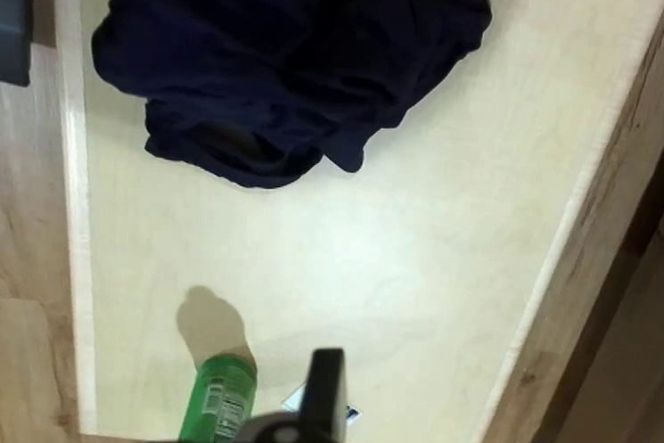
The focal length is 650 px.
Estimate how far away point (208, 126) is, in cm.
59.0
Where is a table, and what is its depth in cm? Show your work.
Location: (364, 247)
Edge pixels: (86, 225), (567, 230)
Size in the image = sqrt((567 - 86)^2 + (230 - 225)^2) = 481 px
True size ≈ 48.4 cm
Depth = focal length * true size / size in the image = 650 * 48.4 / 481 = 65.4 cm
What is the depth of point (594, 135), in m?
0.628
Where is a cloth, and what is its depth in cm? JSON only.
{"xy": [293, 69], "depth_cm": 44.2}
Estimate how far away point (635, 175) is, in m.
1.160
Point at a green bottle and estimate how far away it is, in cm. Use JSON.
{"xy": [220, 402], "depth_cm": 68.0}
